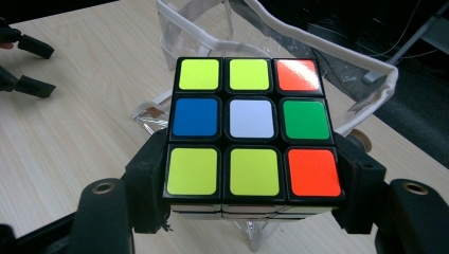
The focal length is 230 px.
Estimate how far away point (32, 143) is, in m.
0.296
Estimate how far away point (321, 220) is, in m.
0.300
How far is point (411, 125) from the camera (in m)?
1.383
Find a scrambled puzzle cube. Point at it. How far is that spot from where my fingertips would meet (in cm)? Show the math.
Where the fingertips would meet: at (242, 140), depth ≈ 11.2 cm
Scrambled puzzle cube: at (253, 131), depth ≈ 7.3 cm
Forward = object depth - fingertip depth = 7.3 - 11.2 = -3.9 cm
Right of the fingertips ≈ 0.1 cm
Down from the fingertips ≈ -0.5 cm
Distance = √(forward² + right² + down²) = √((-3.9)² + 0.1² + (-0.5)²) = 3.9 cm
